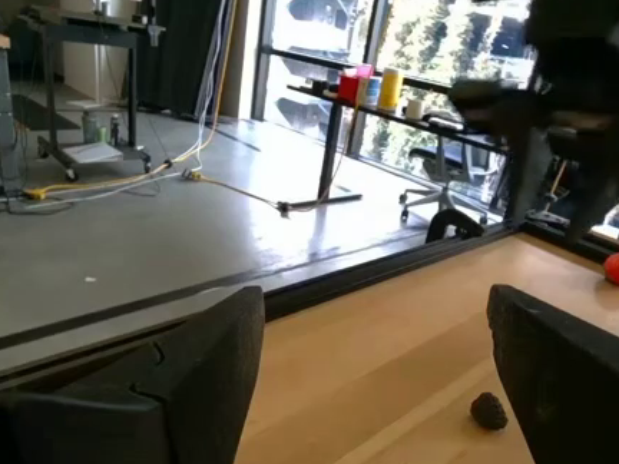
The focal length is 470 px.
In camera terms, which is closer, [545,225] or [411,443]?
[411,443]

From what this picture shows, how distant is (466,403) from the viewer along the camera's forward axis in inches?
14.15

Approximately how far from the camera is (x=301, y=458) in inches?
11.55

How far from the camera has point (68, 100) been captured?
12.750ft

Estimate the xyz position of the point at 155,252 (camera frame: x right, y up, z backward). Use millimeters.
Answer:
(-722, -98, -2223)

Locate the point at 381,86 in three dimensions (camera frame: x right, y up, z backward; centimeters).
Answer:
(37.0, 73.9, -233.5)

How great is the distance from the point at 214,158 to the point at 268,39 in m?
1.622

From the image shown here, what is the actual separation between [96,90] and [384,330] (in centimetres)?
415.4

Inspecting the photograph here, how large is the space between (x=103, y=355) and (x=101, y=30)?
9.127 ft

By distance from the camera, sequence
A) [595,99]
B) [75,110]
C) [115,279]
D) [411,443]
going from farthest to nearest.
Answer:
[75,110] → [115,279] → [411,443] → [595,99]

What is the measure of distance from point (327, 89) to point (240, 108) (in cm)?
231.6

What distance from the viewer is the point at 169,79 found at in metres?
4.199

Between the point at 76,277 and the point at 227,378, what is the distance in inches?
82.28

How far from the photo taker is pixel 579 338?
7.6 cm

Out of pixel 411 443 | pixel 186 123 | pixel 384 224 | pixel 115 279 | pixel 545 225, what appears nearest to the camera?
pixel 411 443

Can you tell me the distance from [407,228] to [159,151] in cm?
193.4

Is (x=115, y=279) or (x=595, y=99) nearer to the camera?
(x=595, y=99)

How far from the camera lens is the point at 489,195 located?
10.123ft

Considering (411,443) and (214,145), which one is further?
(214,145)

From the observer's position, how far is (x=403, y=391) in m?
0.359

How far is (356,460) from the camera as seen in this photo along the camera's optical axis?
0.295m

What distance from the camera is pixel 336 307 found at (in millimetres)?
462

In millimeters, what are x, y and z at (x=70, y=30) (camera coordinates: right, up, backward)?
(-1278, 1082, -2537)
